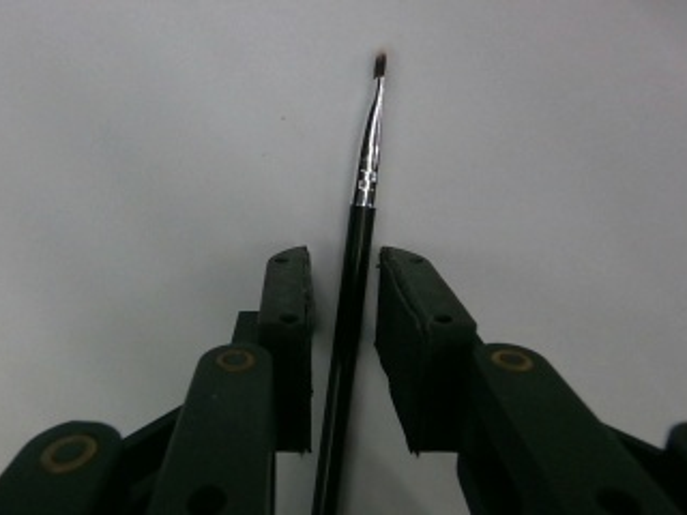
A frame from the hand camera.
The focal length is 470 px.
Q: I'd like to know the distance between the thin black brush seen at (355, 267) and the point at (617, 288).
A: about 6.3 cm
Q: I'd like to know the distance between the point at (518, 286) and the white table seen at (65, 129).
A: about 11.4 cm
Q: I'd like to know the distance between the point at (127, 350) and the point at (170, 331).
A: about 1.1 cm
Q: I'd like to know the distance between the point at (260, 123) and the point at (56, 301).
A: about 6.4 cm
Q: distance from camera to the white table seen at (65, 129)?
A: about 10.5 cm
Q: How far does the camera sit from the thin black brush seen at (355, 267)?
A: about 11.0 cm
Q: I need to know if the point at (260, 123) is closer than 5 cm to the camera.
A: no
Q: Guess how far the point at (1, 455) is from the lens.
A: about 10.4 cm
